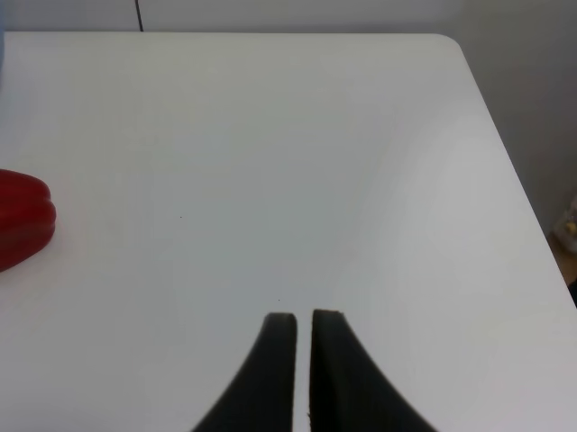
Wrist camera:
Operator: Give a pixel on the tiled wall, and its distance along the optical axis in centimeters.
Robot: tiled wall not found
Operator: At what distance from the camera does point (295, 47) appear? Measure in centimeters. A rough figure will do. Leave out the unit.
Robot: 67
Operator: Where in the image can you see the bell pepper?
Robot: (22, 219)
